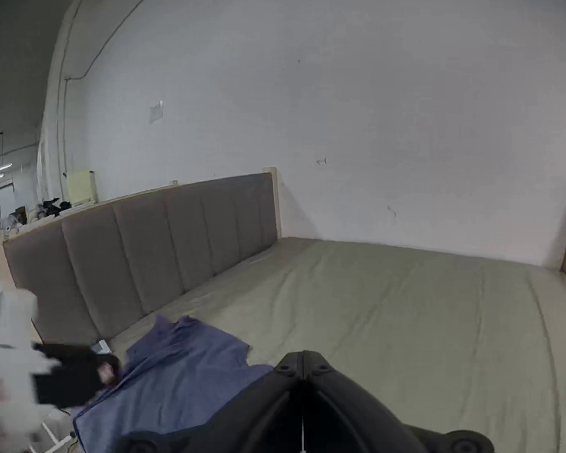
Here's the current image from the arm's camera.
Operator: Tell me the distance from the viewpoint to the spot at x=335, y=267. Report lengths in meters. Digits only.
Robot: 0.823
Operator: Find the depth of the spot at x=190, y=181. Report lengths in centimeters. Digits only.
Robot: 161.9
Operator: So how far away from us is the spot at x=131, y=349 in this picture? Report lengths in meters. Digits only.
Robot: 0.434
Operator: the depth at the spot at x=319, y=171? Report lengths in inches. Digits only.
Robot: 43.6
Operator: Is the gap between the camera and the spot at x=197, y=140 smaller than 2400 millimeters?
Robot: Yes
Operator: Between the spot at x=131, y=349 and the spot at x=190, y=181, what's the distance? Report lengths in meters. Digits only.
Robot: 1.368
